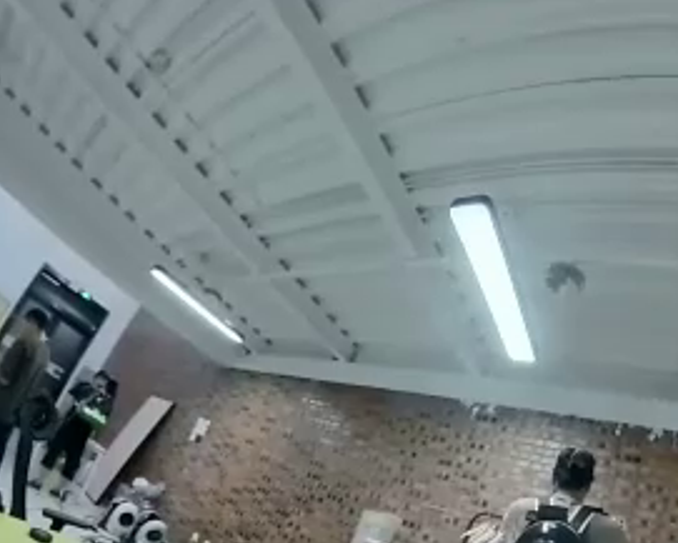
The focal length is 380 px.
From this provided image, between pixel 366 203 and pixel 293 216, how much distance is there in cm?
67.1

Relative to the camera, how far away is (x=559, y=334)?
244.1cm

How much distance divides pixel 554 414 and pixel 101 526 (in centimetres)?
486.9

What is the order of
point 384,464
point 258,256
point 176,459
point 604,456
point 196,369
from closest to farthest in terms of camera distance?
1. point 604,456
2. point 384,464
3. point 258,256
4. point 176,459
5. point 196,369

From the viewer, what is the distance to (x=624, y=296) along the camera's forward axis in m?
1.915

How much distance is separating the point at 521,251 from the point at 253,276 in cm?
228.4

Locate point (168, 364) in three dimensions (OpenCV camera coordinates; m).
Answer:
(-3.040, 1.458, 6.593)

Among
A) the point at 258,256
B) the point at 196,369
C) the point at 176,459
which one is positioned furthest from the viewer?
the point at 196,369

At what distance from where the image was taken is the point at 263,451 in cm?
378.9

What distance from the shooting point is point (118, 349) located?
8.902 metres

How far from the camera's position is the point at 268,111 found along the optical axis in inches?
92.98

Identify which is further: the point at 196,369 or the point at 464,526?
the point at 196,369

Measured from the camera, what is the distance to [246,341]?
5.208 meters

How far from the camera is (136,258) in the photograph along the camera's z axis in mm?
4506

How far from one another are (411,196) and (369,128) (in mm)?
478

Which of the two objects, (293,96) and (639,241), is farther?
(293,96)

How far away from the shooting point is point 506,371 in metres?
2.886

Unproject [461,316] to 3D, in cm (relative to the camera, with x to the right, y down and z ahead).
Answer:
(91.1, 31.0, 276.7)

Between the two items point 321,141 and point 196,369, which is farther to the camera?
point 196,369

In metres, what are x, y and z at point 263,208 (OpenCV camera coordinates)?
(-0.570, -0.483, 3.093)

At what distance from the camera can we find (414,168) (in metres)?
2.179

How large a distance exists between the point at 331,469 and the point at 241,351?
266.5 centimetres

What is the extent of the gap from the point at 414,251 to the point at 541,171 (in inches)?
34.19
